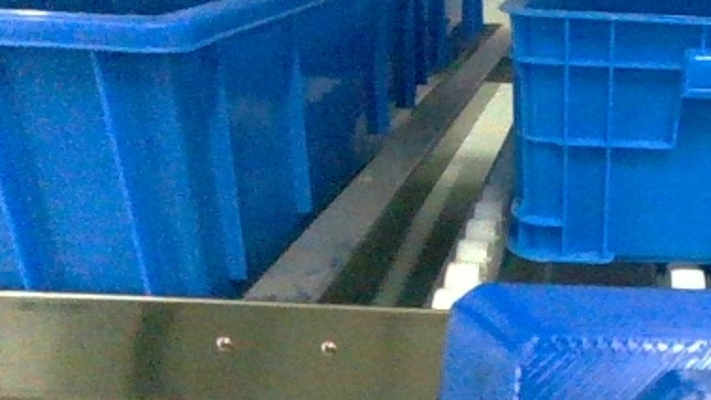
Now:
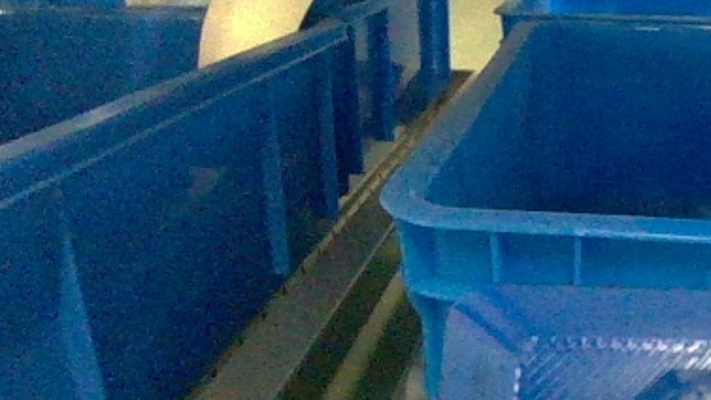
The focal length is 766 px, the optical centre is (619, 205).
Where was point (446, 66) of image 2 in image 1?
[480, 20]
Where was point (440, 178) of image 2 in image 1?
[527, 8]
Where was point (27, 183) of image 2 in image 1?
[284, 10]
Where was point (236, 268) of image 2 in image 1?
[358, 120]
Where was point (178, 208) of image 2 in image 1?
[335, 60]
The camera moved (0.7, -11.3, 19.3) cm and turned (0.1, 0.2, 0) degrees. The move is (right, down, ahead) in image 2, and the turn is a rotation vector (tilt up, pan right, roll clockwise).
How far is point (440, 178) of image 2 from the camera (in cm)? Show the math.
Match in image 1: (527, 8)
Lens distortion: small
Corrected for the turn = (527, 8) rotated by (-0.1, -0.2, 0) degrees = (524, 9)
Shift in y = 9 - 178 = -169 px
Pixels from centre = 9 - 205 = -196 px
Depth = (focal length · move down - pixels from centre · move ahead) / shift = (766 · (-11.3) - (-196) · 19.3) / (-169) = (-8655.8 - (-3782.8)) / (-169) = -4873 / (-169) = 28.8 cm
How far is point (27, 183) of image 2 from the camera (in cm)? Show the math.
Match in image 1: (284, 10)
Lens distortion: too large to triangulate
Depth by eye ≈ 27.5 cm
